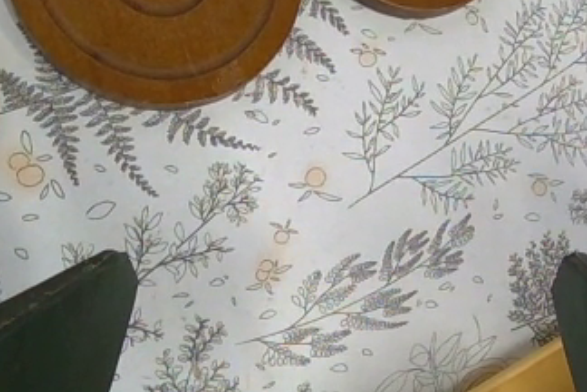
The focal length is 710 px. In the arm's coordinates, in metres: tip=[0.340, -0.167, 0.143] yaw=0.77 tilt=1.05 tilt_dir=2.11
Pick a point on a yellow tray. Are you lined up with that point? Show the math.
Yellow tray: pixel (533, 387)
Going straight down, the gripper lands at: (223, 269)
Error right in the image ≈ 0.136 m
Error up in the image ≈ -0.051 m
Image right, in the arm's axes = (cos(yaw), sin(yaw)) = (cos(0.77), sin(0.77)) = (0.718, 0.696)
Image up, in the arm's axes = (-sin(yaw), cos(yaw)) = (-0.696, 0.718)
Move = error right × image right + error up × image up = 0.136 × (0.718, 0.696) + (-0.051) × (-0.696, 0.718) = (0.133, 0.058) m
Target = tip + move = (0.340, -0.167) + (0.133, 0.058) = (0.473, -0.109) m
Length of the move = √(0.133² + 0.058²) = 0.145 m
Lined up (within 0.02 m)? 0.145 ≥ 0.02, so no
